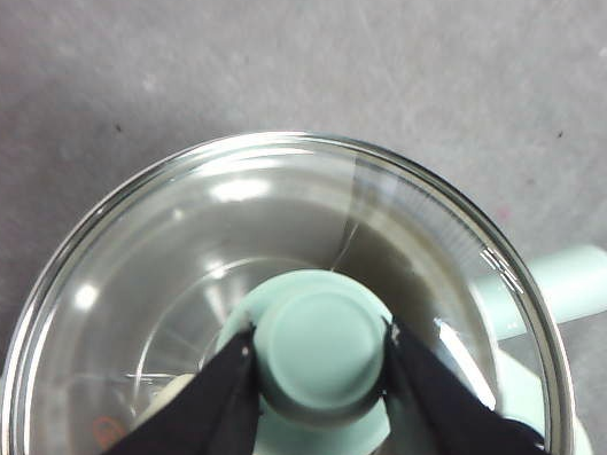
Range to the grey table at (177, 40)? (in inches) Its depth is about 14.8 in.
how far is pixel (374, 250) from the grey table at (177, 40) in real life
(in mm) The distance is about 261 mm.
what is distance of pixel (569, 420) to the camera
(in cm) Looks like 15.2 cm.
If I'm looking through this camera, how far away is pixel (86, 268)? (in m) Estimated at 0.160 m.
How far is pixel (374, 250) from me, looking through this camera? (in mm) 193 mm, roughly.
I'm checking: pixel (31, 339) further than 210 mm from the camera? no
